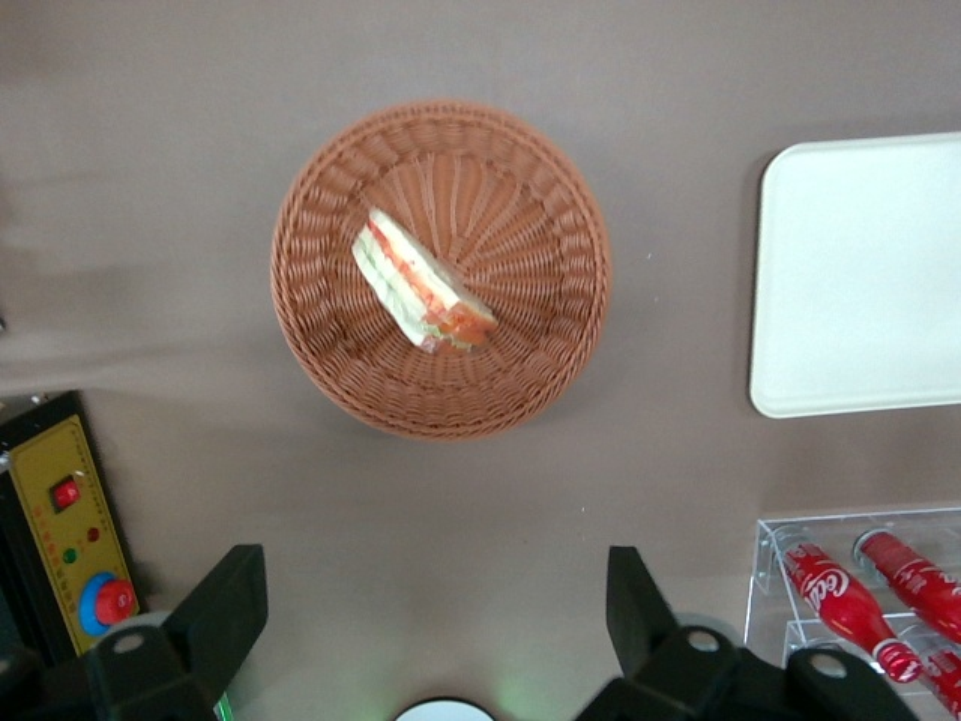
> The pale triangular sandwich — how far ahead of the fingertips along the approach axis? Use a full sentence.
The gripper's remaining advance to be level with the pale triangular sandwich is 30.6 cm.
> The round reddish-brown wicker basket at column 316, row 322 — how far ahead of the fingertips along the approach axis? Use a full sentence.
The gripper's remaining advance to be level with the round reddish-brown wicker basket is 38.2 cm.
> Would you say the pale triangular sandwich is left or right of the gripper? Use a full sentence.
The pale triangular sandwich is positioned to the gripper's left.
